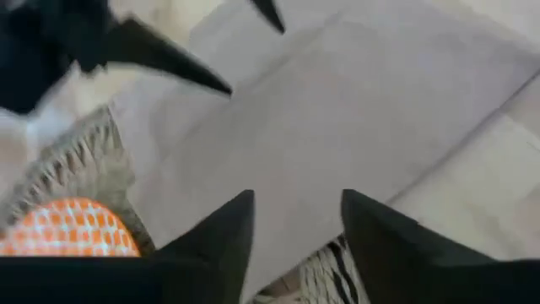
I want to know how far the surface at 163,22 is from the camera.
I'd estimate 323mm.
I'd like the distance from the camera to the surface at 189,125.
Depth: 243mm.
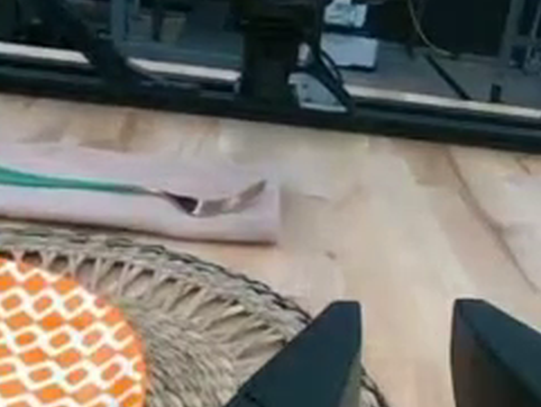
I want to know how far the surface at 257,376 is from the camera.
I'd estimate 78mm.
I'd like the distance from the camera to the surface at 259,169.
Depth: 609mm.
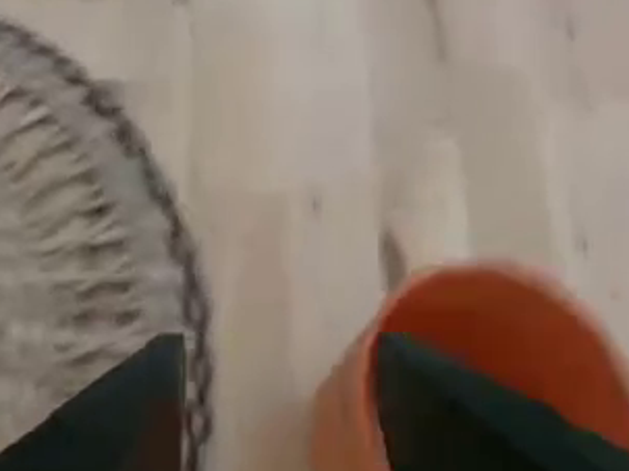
I want to know how far the surface at 611,7 is from the camera.
I'd estimate 421mm.
I'd like the distance from the camera to the surface at 268,343.
Depth: 277mm.
